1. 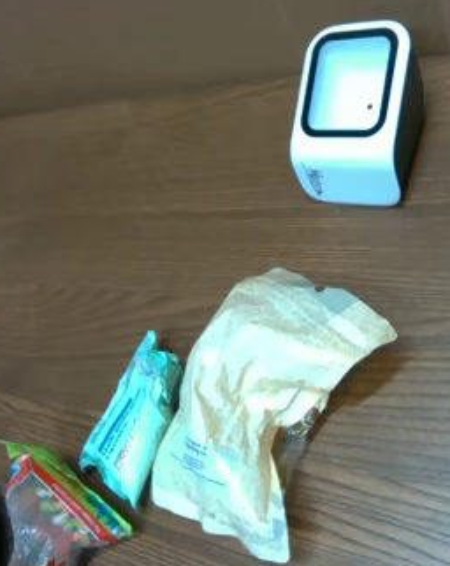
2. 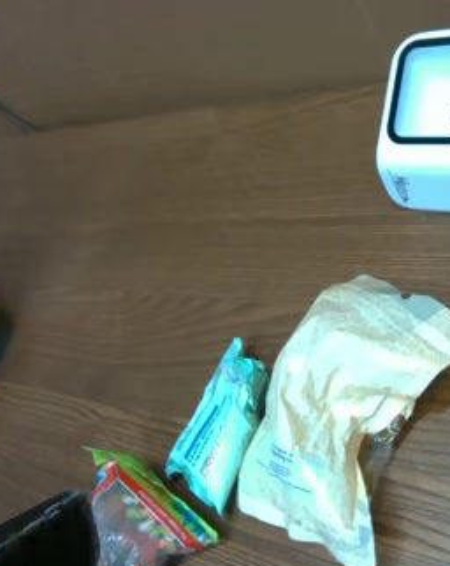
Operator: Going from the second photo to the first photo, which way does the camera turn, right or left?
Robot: right
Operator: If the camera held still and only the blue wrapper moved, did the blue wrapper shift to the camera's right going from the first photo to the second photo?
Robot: yes
